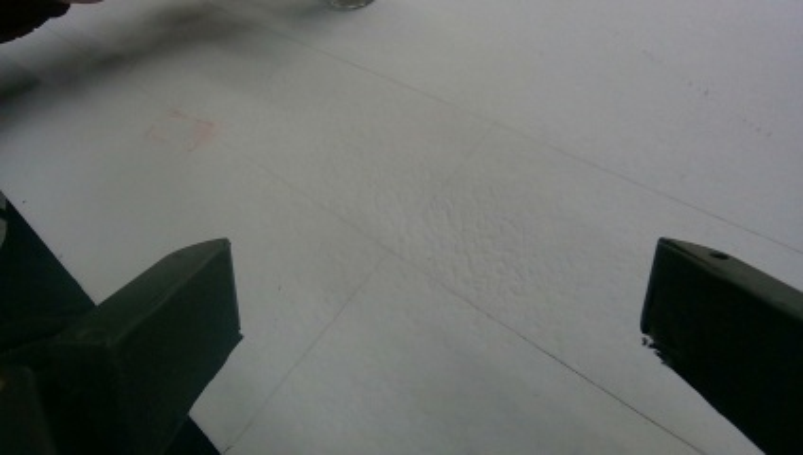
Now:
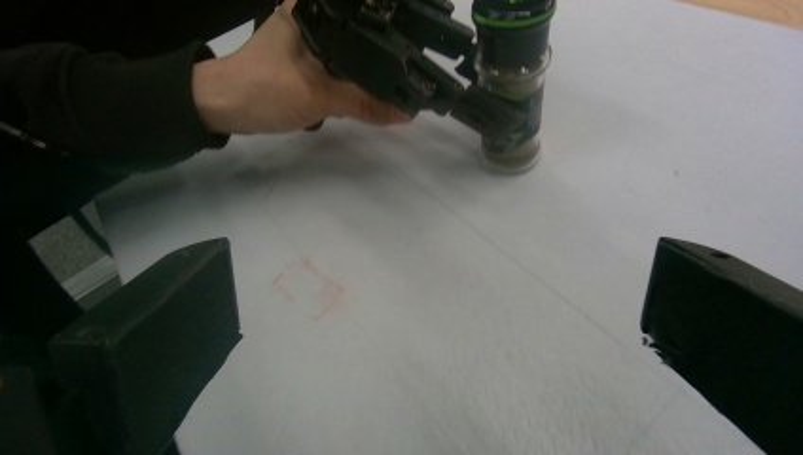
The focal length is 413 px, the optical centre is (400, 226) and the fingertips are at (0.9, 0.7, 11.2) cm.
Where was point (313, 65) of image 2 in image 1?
out of view
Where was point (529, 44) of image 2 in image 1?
out of view
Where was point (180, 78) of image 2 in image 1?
out of view
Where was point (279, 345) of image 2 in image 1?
[158, 178]
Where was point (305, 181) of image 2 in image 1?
[167, 52]
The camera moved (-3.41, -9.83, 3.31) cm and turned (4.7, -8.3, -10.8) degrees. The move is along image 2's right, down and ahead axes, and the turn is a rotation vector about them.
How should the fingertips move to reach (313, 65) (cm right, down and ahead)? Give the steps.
Same point in image 1: out of view, so can't triangulate
Depth by eye ≈ 23.2 cm
Right of the camera = (x − centre x) × depth / focal length = (313 − 400) × 23.2 / 413 = -4.9 cm
Down from the camera = (y − centre y) × depth / focal length = (65 − 226) × 23.2 / 413 = -9.0 cm
Offset = (right, down, depth) − fingertips = (-4.9, -9.0, 23.2) − (0.9, 0.7, 11.2) = (-5.8, -9.7, 12.0) cm
Would the fingertips close on that exact spot? no
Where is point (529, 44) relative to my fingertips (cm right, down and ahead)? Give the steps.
Same point in image 1: out of view, so can't triangulate
Depth by eye ≈ 20.3 cm
Right of the camera = (x − centre x) × depth / focal length = (529 − 400) × 20.3 / 413 = 6.3 cm
Down from the camera = (y − centre y) × depth / focal length = (44 − 226) × 20.3 / 413 = -8.9 cm
Offset = (right, down, depth) − fingertips = (6.3, -8.9, 20.3) − (0.9, 0.7, 11.2) = (5.4, -9.6, 9.1) cm
Would the fingertips close on that exact spot? no
